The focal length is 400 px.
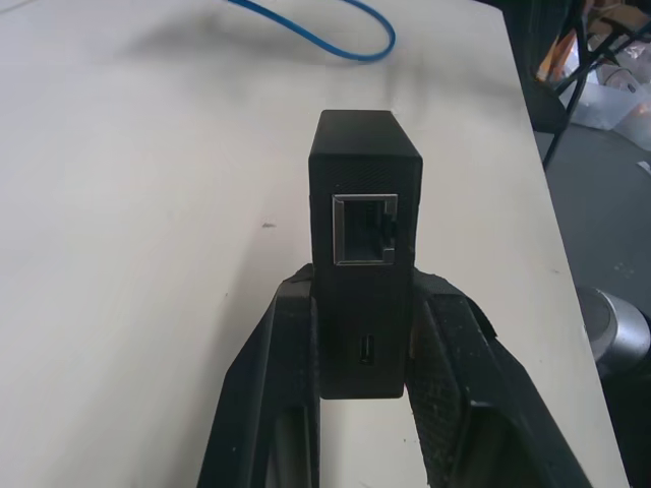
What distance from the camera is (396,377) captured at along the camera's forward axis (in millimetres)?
86

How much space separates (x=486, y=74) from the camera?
35.5cm

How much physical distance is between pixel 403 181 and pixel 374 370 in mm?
41

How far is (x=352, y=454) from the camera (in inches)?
4.91

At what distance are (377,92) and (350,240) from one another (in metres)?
0.25

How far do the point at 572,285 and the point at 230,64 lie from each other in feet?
0.83

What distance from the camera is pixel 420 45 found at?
363 millimetres

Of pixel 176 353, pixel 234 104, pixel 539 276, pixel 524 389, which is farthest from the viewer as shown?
pixel 234 104

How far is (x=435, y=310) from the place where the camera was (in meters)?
0.07

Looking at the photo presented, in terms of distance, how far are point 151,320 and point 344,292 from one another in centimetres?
10.0

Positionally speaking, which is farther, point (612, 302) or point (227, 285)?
point (612, 302)

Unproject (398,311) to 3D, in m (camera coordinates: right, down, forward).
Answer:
(0.015, 0.013, 0.081)

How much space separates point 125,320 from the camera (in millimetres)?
148

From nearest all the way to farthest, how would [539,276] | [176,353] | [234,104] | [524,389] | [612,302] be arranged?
[524,389] < [176,353] < [539,276] < [234,104] < [612,302]

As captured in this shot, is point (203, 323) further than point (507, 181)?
No

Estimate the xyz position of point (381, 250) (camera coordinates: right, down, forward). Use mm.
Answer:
(11, 1, 77)

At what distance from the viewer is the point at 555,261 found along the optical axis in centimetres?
21.7

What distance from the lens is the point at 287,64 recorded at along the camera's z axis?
0.957 ft

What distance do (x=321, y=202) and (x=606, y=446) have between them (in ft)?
0.52

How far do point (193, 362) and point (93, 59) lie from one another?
0.712 ft

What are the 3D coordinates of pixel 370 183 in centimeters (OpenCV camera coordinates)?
(0.8, -1.1, 7.3)

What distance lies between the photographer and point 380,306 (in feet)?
0.26
